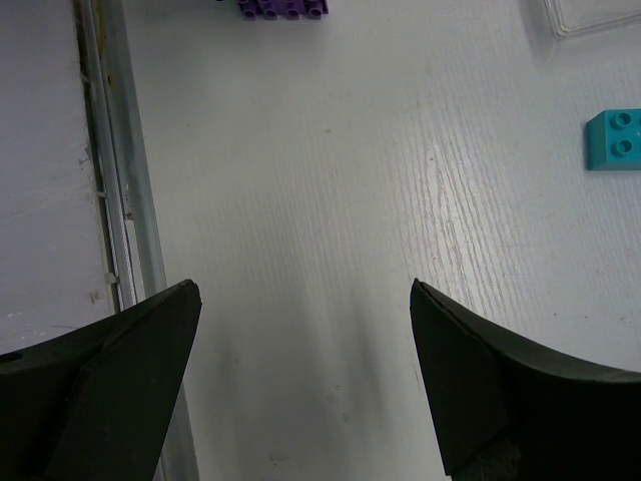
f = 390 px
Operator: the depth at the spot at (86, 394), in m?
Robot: ~0.078m
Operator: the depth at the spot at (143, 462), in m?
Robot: ~0.105m
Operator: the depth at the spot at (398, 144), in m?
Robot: ~0.261m
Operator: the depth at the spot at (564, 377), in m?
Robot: ~0.062m
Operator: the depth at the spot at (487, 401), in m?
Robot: ~0.083m
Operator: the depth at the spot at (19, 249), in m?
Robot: ~0.291m
